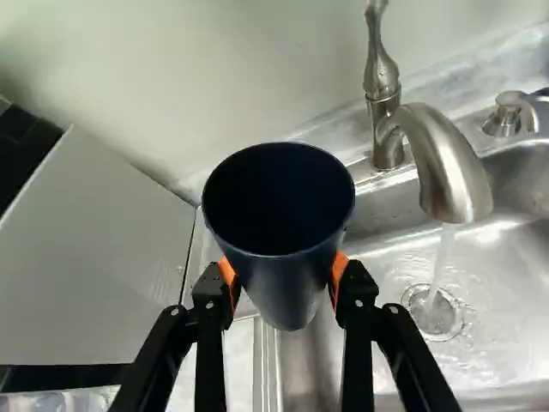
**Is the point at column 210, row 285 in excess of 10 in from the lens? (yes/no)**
No.

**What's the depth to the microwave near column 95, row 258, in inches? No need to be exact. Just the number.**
13

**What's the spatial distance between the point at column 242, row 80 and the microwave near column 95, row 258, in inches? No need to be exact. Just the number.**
15

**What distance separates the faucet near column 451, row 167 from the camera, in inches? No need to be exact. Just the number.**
6

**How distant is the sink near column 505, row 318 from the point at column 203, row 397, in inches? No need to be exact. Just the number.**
23

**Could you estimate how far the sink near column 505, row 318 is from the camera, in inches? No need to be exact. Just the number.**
15

